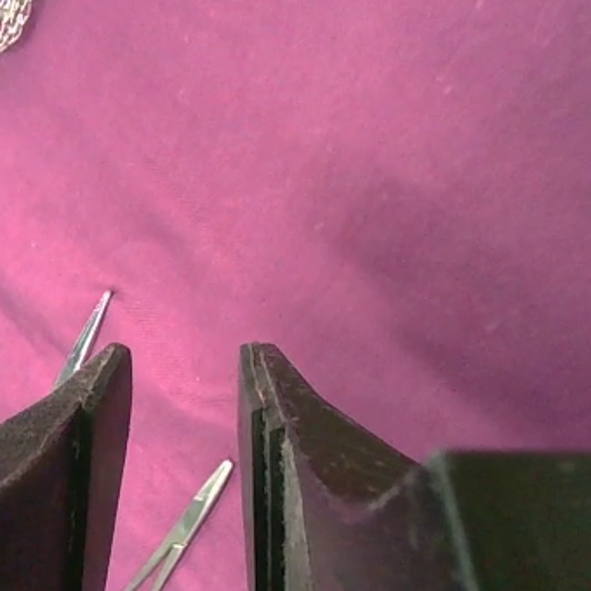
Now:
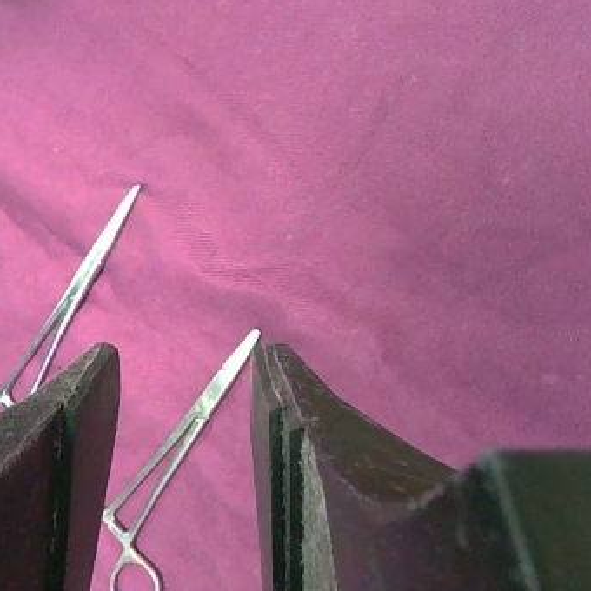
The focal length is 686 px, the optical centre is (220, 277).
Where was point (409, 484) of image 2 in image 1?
on the gripper
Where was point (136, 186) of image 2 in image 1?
[107, 292]
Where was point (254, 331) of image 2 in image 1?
[226, 462]
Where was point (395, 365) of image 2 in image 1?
hidden
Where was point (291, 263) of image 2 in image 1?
hidden
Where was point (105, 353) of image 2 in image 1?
on the gripper
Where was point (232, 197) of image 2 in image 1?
[199, 313]
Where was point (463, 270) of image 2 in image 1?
[444, 427]
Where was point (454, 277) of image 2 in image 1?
[434, 434]
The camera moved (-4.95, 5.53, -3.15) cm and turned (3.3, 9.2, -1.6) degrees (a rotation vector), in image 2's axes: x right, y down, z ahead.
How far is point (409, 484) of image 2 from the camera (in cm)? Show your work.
Match in image 1: it moves with the camera, so can't triangulate
Depth by eye ≈ 7.1 cm
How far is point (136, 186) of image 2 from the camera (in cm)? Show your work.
Match in image 1: (107, 292)
Lens distortion: small
Corrected for the turn = (107, 292) rotated by (-3.3, -9.2, 1.6) degrees = (-12, 328)
Disparity in x = -12 - 136 = -148 px
Pixels from centre = -12 - 220 = -232 px
Depth = (focal length · move right - pixels from centre · move ahead) / disparity = (686 · (-4.95) - (-232) · (-3.15)) / (-148) = (-3395.7 - 730.8) / (-148) = -4126.5 / (-148) = 27.9 cm
